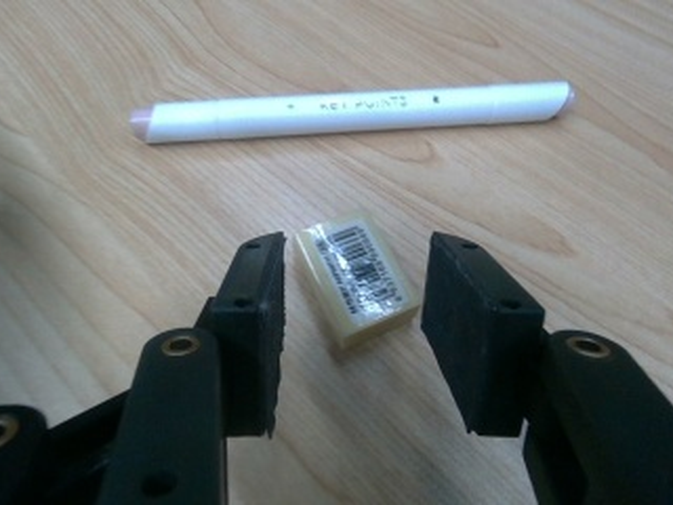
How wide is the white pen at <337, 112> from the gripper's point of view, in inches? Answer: About 0.5 in.
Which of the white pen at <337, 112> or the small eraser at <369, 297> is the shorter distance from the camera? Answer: It looks like the small eraser is nearer.
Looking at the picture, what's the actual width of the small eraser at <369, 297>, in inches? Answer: Around 0.9 in, I'd say.
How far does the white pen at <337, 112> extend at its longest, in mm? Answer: Probably 145 mm.
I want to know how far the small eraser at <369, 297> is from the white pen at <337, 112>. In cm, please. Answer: Looks like 6.6 cm.
